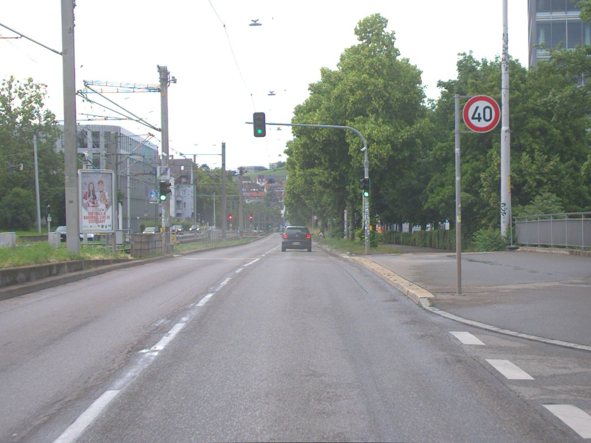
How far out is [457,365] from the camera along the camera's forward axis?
479 inches

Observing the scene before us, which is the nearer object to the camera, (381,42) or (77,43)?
(77,43)

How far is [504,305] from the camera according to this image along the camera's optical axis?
62.4 ft

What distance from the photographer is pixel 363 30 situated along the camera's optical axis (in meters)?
61.6

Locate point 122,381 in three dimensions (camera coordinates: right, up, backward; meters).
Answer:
(-1.49, -1.37, -10.97)

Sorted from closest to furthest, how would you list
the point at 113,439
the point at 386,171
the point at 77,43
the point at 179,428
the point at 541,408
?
1. the point at 113,439
2. the point at 179,428
3. the point at 541,408
4. the point at 77,43
5. the point at 386,171

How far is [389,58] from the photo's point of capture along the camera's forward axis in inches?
2375

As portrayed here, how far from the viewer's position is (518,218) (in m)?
51.4

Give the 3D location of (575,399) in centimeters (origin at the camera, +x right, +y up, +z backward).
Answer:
(228, -144, -1031)

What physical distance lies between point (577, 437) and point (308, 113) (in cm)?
5463

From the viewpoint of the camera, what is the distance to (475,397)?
1031cm

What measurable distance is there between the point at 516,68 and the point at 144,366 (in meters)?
41.6

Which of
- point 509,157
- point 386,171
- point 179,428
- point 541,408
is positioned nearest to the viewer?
point 179,428

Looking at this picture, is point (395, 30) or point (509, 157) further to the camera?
point (395, 30)

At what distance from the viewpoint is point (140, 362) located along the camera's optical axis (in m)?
12.2

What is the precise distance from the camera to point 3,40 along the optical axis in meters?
32.9

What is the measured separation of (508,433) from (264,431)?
168 cm

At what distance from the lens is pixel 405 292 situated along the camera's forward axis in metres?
23.2

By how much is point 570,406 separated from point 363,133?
48597 mm

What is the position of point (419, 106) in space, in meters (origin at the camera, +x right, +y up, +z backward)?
(6.00, 5.55, -61.38)

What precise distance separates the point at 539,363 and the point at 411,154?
152 ft

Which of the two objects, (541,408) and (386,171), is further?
(386,171)

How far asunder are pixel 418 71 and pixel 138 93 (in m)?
15.2
